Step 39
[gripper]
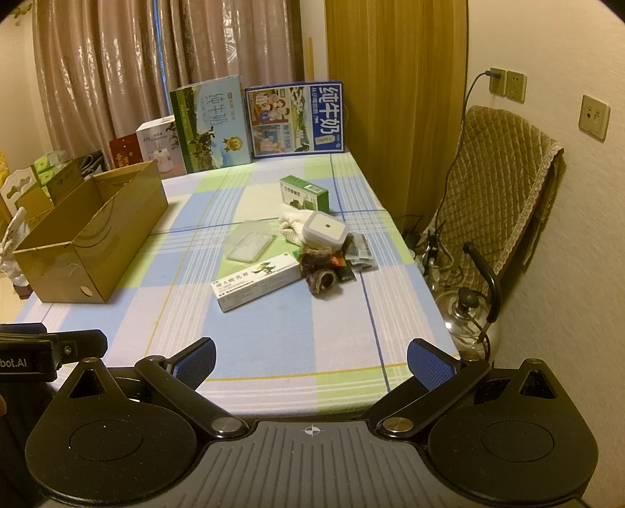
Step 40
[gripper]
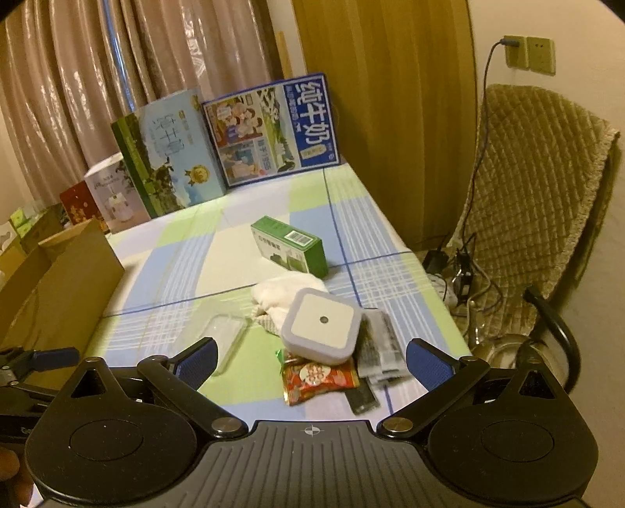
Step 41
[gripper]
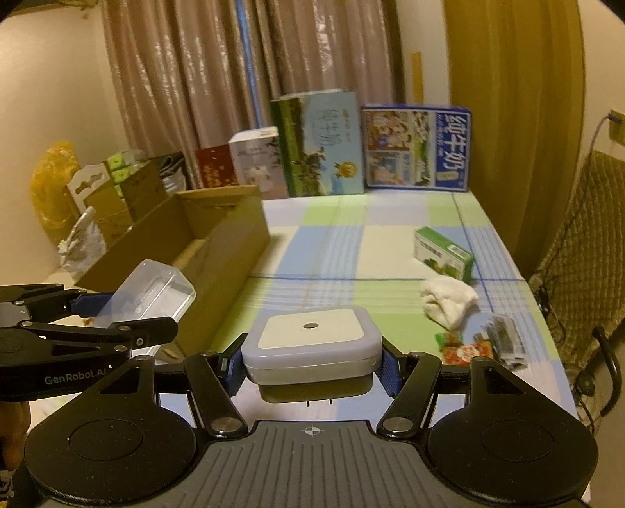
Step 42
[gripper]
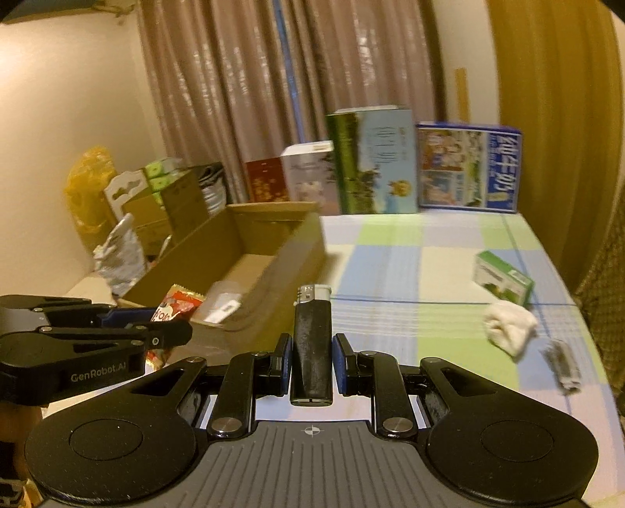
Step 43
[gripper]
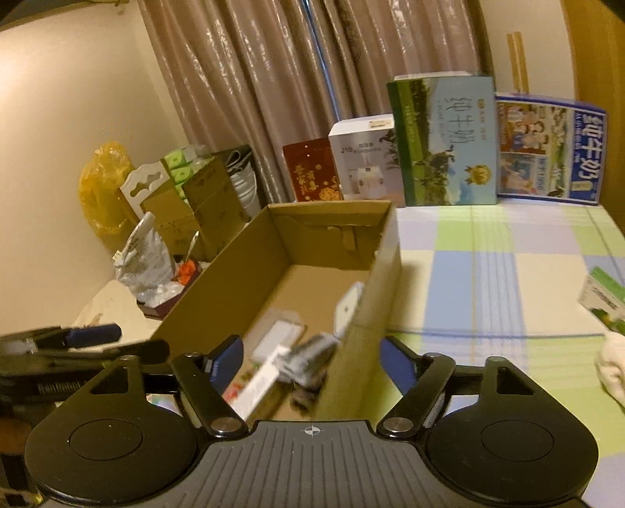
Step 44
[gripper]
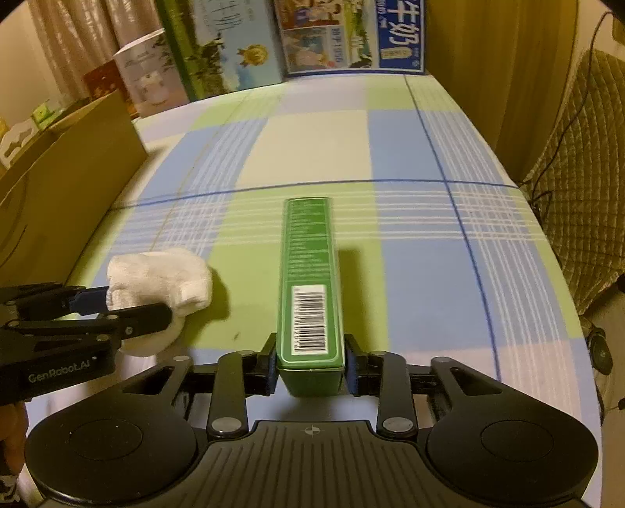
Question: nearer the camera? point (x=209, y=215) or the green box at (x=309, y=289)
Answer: the green box at (x=309, y=289)

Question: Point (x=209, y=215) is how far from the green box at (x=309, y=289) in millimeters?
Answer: 196 mm

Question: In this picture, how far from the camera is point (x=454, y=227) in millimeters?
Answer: 234 mm

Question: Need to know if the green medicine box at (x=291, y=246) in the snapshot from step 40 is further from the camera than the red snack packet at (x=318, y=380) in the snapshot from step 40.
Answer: yep

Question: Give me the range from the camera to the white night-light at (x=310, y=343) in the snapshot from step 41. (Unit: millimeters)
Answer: 110 mm

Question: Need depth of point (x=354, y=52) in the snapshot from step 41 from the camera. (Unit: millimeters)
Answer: 1239 mm

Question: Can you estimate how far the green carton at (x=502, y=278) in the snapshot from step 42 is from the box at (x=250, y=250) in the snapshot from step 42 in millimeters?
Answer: 534 mm

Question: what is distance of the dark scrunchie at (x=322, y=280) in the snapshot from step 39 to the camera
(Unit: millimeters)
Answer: 402 mm

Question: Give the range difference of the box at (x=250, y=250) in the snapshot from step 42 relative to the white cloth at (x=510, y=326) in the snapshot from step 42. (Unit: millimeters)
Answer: 348 mm

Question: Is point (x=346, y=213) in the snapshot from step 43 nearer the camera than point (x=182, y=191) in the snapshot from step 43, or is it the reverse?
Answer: point (x=346, y=213) in the snapshot from step 43

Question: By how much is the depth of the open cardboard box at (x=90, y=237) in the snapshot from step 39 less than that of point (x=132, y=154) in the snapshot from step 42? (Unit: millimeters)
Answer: 1273 mm

